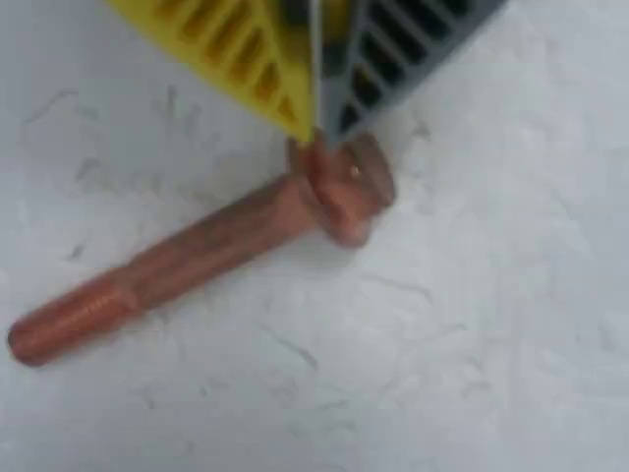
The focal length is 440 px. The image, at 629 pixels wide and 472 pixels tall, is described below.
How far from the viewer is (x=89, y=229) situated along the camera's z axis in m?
0.144

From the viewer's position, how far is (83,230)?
0.474 ft

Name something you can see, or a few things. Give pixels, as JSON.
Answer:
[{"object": "bolt", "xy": [198, 256]}]
